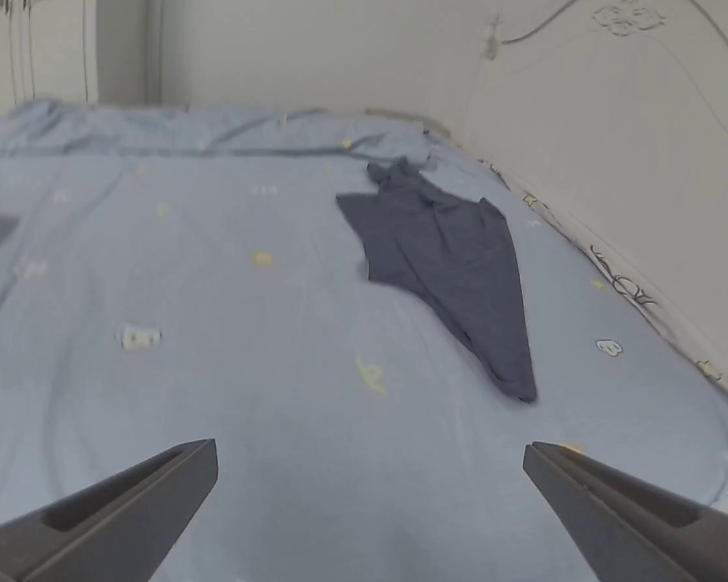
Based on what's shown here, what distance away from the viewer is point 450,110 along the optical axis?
5.086 ft

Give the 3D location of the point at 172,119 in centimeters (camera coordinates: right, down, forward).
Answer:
(-53.1, -47.2, 79.4)

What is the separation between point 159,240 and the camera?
436 millimetres

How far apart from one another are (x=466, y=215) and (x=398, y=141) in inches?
15.68

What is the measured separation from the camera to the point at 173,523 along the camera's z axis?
62 mm

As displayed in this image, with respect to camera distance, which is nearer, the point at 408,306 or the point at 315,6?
the point at 408,306

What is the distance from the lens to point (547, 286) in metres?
0.53

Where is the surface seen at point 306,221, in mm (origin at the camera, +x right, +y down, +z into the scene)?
(-97, -116, 558)

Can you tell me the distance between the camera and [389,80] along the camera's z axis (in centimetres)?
163.0

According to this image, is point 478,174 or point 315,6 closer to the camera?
point 478,174

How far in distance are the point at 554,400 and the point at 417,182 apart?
54.5 cm

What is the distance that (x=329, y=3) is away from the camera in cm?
134.6

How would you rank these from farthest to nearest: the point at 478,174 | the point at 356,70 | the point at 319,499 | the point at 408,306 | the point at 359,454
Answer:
the point at 356,70 > the point at 478,174 > the point at 408,306 > the point at 359,454 > the point at 319,499

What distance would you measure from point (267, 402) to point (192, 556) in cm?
13.6

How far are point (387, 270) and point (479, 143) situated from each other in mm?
979

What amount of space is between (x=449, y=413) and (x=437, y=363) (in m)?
0.06

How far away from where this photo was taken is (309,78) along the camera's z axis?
157.6 cm

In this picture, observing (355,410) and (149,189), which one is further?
(149,189)

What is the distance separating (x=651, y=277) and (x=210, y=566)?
2.627 feet

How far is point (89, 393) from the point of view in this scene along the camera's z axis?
0.784ft

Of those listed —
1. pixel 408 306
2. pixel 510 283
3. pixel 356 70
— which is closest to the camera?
pixel 408 306

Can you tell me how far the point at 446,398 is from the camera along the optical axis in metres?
0.32

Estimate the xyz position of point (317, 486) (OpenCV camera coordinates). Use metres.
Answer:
(-0.034, 0.145, 0.230)
